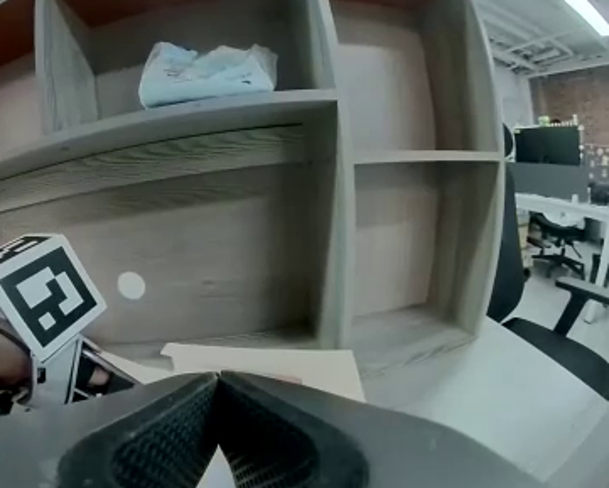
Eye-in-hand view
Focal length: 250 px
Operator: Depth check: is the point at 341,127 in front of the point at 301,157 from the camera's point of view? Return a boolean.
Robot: true
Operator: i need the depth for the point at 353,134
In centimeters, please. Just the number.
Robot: 39.4
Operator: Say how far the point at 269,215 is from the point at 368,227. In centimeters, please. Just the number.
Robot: 17.0
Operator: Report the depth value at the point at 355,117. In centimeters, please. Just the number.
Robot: 38.9
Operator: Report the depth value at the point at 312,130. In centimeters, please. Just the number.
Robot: 32.9
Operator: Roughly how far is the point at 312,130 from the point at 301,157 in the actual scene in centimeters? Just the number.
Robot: 5.0
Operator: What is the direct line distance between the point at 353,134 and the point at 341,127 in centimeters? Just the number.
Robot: 15.3
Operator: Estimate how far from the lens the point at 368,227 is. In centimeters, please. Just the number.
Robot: 44.3
